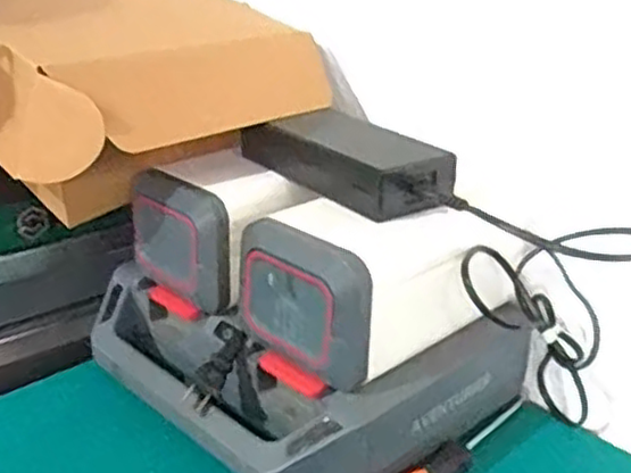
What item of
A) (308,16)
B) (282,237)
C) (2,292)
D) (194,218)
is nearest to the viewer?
(282,237)

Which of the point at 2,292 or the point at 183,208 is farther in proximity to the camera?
the point at 2,292

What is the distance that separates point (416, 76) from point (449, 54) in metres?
0.091

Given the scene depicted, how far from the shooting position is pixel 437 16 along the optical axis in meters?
1.672

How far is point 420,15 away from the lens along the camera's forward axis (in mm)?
1680

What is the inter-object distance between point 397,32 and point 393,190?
1.360 m

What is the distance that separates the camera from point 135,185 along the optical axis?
592 mm

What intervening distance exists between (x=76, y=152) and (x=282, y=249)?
161 millimetres

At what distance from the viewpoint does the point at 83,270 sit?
712mm

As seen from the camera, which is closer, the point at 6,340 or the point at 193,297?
the point at 193,297

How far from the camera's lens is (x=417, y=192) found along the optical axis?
1.728 ft

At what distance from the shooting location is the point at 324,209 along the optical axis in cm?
55.5

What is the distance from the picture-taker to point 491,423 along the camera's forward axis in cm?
58.5

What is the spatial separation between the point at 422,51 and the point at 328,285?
136.5 cm

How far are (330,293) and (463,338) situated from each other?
0.448 feet

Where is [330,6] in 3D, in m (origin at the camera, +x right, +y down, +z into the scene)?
(0.032, -0.502, 1.711)

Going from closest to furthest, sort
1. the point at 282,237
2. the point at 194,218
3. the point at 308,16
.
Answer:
the point at 282,237
the point at 194,218
the point at 308,16

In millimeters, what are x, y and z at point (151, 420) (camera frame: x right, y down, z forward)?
(-127, 142, 598)

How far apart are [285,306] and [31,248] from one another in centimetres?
27.7

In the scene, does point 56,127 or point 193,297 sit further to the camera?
point 193,297

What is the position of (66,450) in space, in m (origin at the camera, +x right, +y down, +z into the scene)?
(-0.187, 0.161, 0.577)

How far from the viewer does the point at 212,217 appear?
0.567 metres

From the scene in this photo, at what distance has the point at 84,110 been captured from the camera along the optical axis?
1.710 ft
